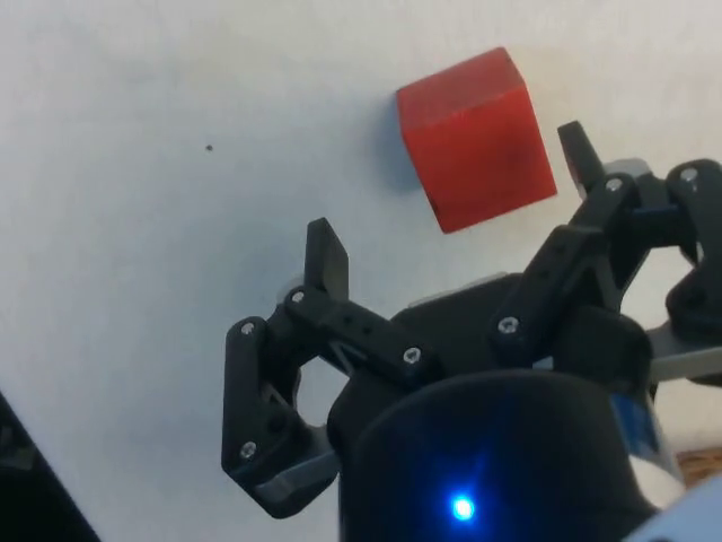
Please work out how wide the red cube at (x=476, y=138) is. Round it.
approximately 5 cm
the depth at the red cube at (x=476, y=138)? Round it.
approximately 26 cm
